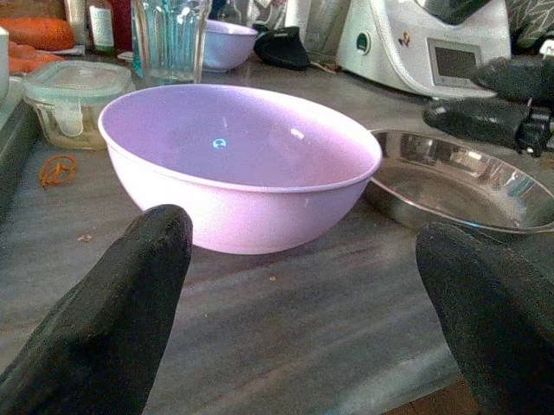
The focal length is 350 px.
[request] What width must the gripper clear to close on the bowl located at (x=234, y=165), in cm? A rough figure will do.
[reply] 12
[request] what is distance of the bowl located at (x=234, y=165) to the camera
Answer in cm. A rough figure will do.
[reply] 24
